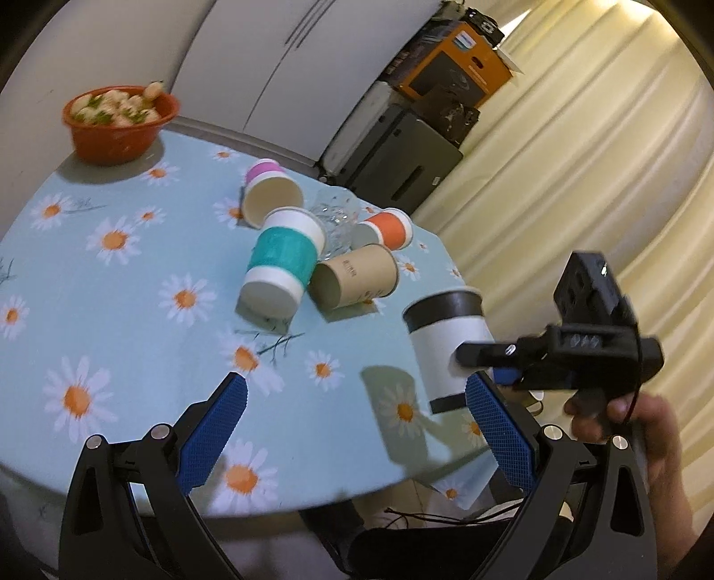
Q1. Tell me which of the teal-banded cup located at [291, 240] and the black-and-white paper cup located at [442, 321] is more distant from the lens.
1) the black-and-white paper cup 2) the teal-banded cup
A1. 2)

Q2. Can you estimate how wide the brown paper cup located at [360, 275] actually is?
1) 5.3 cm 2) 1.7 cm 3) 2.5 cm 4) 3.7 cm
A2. 1)

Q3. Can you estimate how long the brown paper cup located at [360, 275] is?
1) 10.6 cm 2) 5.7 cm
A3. 1)

